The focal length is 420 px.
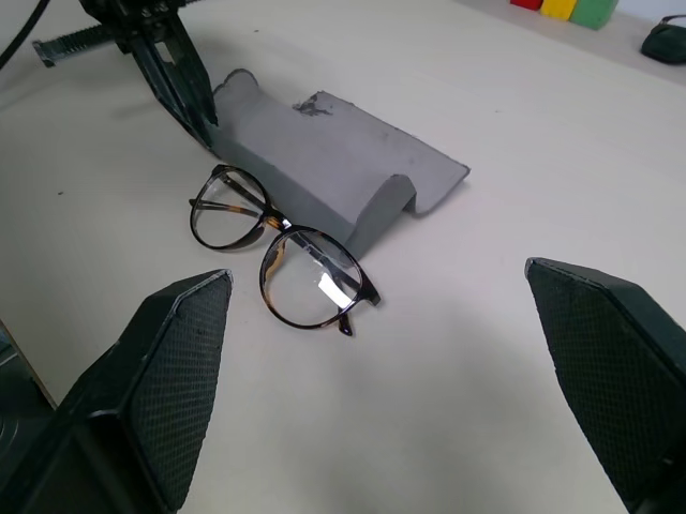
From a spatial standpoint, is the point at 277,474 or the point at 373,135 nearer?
the point at 277,474

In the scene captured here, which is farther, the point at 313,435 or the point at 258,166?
the point at 258,166

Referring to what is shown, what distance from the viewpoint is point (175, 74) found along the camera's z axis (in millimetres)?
276

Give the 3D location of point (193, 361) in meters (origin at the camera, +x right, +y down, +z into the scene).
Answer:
(-0.026, 0.019, 0.077)

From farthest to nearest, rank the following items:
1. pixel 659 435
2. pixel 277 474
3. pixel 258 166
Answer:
pixel 258 166
pixel 277 474
pixel 659 435

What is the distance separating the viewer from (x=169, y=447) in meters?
0.07

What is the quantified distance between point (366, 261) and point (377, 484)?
116 mm

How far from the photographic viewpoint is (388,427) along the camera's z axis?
17.0cm

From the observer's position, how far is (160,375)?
6.5 centimetres

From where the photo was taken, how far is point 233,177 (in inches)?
10.87

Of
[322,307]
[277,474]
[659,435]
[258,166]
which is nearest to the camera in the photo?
[659,435]

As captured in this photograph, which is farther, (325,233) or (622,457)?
(325,233)

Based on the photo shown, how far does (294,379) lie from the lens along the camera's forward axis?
0.19m

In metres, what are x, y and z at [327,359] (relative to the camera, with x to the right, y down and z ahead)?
(-0.005, 0.048, 0.196)

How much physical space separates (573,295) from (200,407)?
2.94 inches

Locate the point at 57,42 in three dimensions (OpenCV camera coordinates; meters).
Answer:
(-0.179, -0.136, 0.267)

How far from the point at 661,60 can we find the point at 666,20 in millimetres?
92

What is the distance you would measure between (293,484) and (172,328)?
0.11m

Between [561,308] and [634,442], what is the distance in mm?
28

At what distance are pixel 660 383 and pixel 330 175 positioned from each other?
9.47 inches

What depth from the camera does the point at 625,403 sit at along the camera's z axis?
0.220 ft

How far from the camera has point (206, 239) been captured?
242 mm

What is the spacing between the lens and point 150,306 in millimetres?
73
